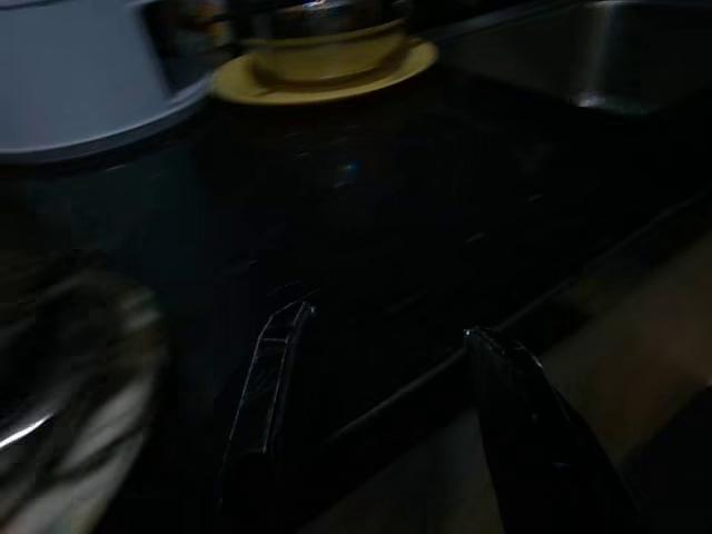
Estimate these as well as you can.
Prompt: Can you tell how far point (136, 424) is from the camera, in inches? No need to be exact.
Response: 5 in.

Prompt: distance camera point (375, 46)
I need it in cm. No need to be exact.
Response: 42 cm.

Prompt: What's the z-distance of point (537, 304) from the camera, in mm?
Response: 173 mm.

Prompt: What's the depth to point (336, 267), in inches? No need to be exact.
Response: 9 in.

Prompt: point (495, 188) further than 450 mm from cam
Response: No.

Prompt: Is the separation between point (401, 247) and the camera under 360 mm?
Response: Yes.

